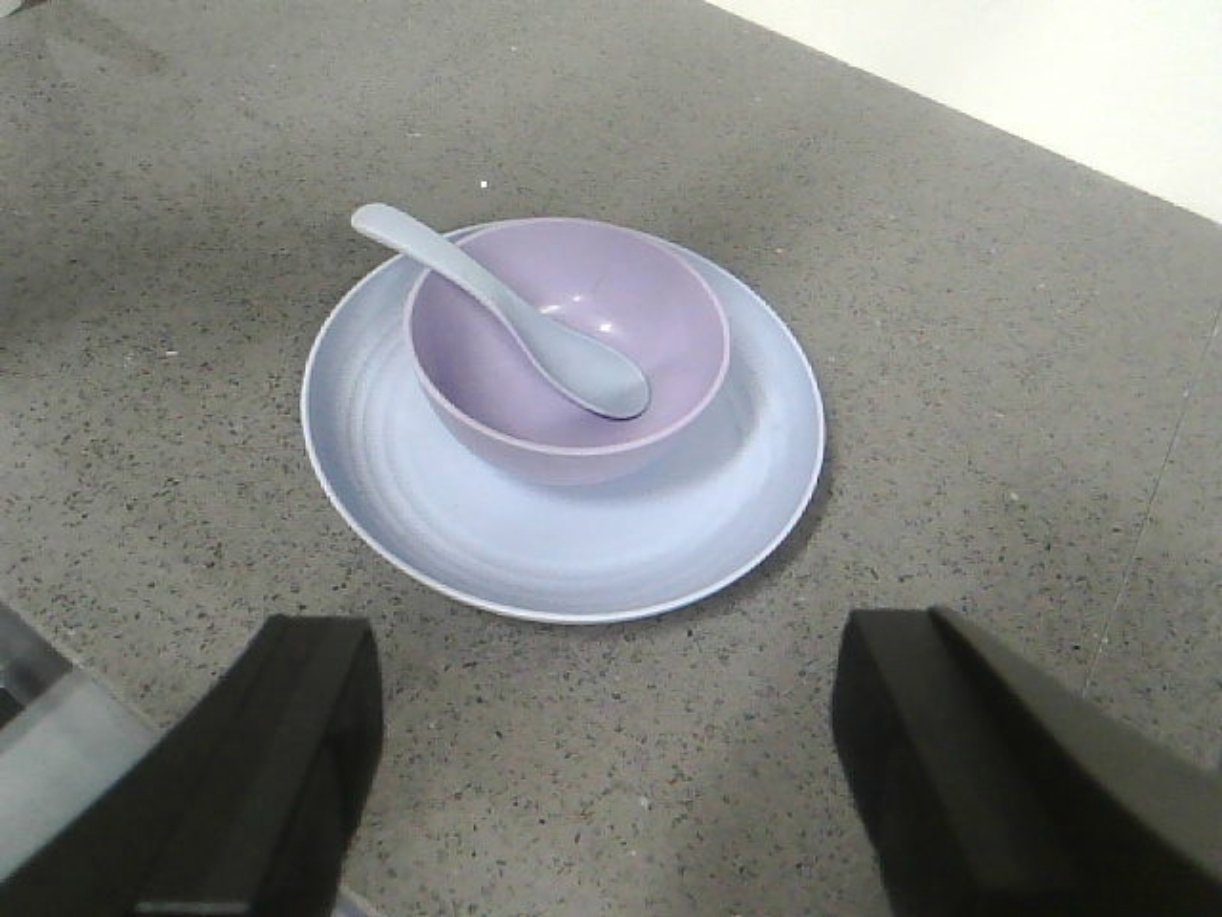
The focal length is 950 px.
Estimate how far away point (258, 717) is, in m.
0.088
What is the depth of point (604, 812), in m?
0.326
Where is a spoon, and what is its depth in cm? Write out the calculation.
Pixel: (587, 371)
Endpoints: (352, 216), (644, 408)
Size in the image = √((644 − 352)² + (408 − 216)²) = 349 px
Actual size ≈ 14.9 cm
Depth = focal length × actual size ÷ size in the image = 950 × 14.9 ÷ 349 = 40.6 cm
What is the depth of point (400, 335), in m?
0.441
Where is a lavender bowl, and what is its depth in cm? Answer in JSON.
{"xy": [604, 277], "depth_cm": 44.5}
